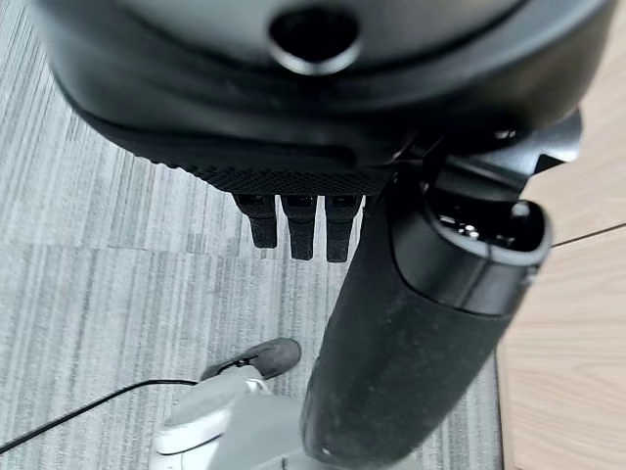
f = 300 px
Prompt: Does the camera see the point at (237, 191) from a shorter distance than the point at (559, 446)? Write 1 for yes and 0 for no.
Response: 1

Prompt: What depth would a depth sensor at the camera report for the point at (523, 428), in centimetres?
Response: ~59.6 centimeters

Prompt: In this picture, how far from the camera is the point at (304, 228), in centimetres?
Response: ~15.7 centimeters

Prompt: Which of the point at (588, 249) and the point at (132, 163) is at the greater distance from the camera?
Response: the point at (132, 163)

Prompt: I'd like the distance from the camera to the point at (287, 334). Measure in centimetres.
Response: ~59.3 centimeters

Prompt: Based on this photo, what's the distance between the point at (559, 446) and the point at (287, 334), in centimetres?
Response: ~53.1 centimeters

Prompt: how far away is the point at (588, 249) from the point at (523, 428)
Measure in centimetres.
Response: ~38.1 centimeters

